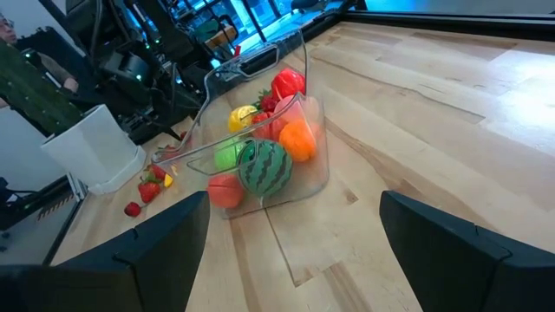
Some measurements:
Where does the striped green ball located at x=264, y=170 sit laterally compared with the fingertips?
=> left by 0.9 inches
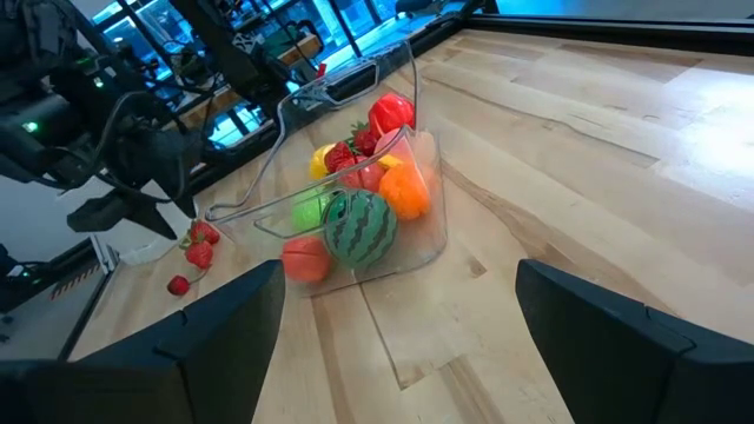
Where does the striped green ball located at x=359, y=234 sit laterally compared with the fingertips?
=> left by 0.9 inches
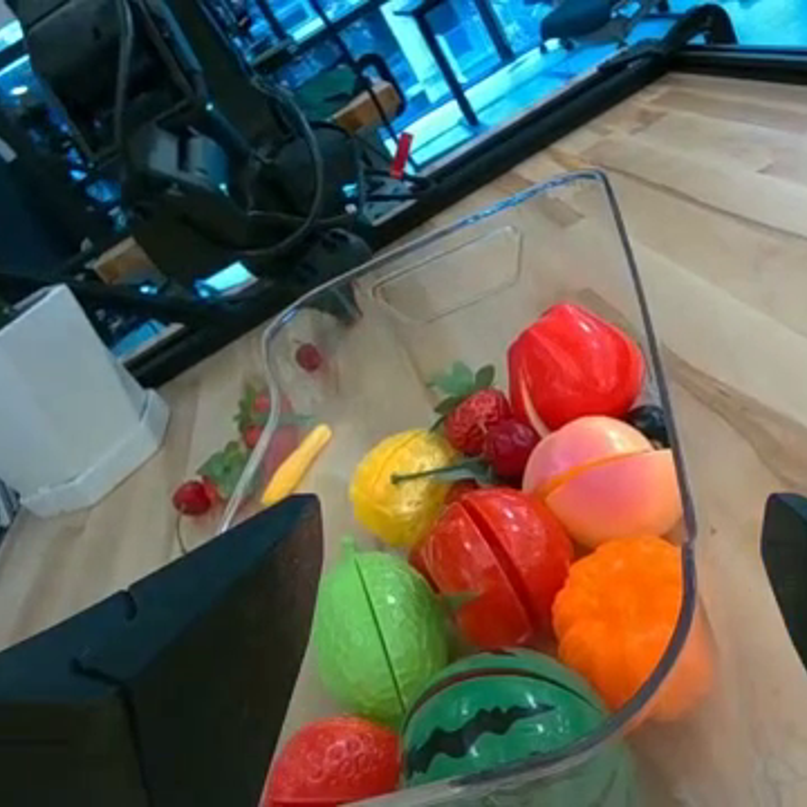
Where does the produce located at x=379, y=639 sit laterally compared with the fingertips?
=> left by 1.9 inches
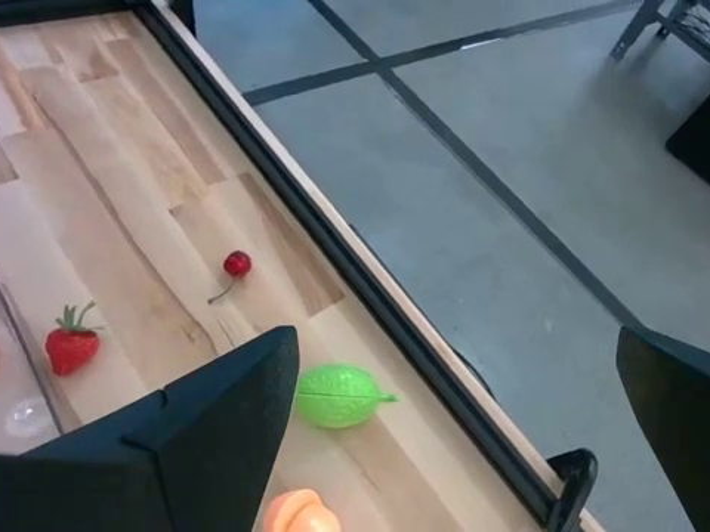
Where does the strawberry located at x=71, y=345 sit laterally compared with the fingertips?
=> left by 10.4 inches
